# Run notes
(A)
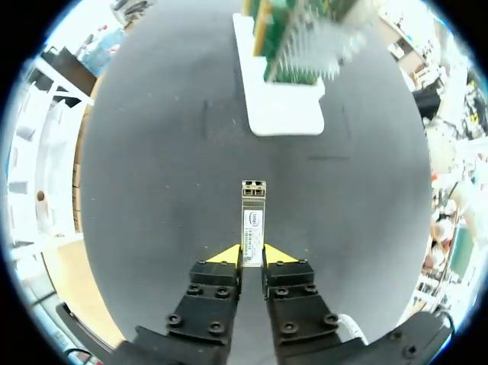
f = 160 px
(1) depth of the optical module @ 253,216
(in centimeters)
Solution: 10.1 centimetres
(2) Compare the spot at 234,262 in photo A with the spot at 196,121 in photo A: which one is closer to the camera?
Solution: the spot at 234,262 in photo A
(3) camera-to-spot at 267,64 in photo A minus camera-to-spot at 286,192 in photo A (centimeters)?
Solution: -5.4 centimetres
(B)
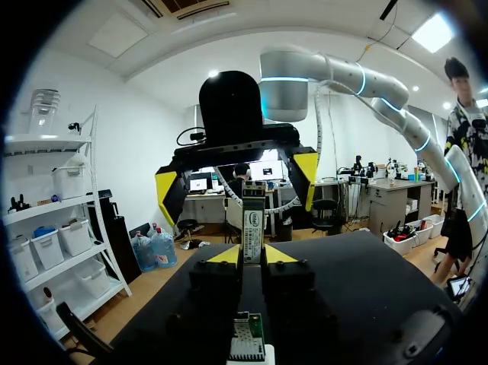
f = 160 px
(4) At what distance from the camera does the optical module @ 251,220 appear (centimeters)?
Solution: 9.7 centimetres
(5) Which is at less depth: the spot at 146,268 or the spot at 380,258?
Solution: the spot at 380,258
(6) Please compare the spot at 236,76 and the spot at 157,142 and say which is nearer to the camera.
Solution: the spot at 236,76
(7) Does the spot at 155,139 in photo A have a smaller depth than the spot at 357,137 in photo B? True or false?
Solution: true
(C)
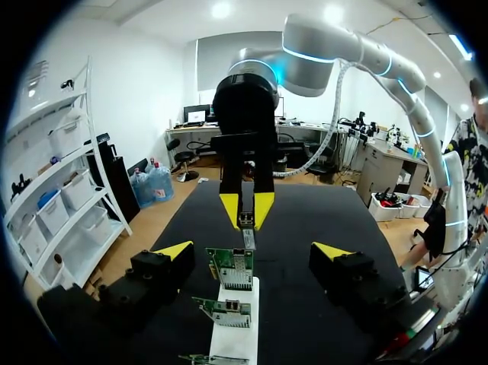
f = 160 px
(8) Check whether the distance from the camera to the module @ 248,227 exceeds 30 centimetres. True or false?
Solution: false
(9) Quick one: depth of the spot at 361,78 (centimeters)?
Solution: 189.5 centimetres
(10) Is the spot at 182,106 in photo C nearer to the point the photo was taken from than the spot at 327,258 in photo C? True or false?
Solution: false
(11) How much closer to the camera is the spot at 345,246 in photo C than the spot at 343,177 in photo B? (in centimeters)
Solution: 192.4 centimetres
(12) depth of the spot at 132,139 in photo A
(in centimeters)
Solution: 13.3 centimetres
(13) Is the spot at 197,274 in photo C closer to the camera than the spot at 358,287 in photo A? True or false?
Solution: false
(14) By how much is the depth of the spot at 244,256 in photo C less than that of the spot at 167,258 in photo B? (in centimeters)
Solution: 137.0 centimetres
